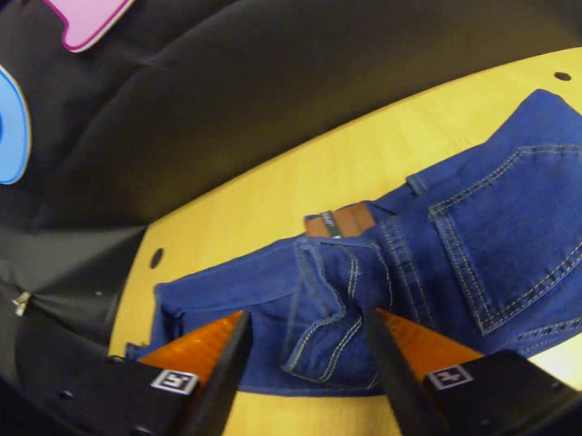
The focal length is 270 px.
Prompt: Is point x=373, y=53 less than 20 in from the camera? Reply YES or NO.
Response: YES.

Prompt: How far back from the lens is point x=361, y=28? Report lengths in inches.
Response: 8.7 in.

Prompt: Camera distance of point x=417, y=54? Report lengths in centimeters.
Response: 25.5 cm.

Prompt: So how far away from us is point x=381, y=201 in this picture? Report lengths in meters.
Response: 0.258 m.

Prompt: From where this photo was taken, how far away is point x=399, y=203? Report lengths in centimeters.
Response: 24.3 cm.

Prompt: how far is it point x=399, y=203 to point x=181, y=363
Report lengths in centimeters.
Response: 23.7 cm.

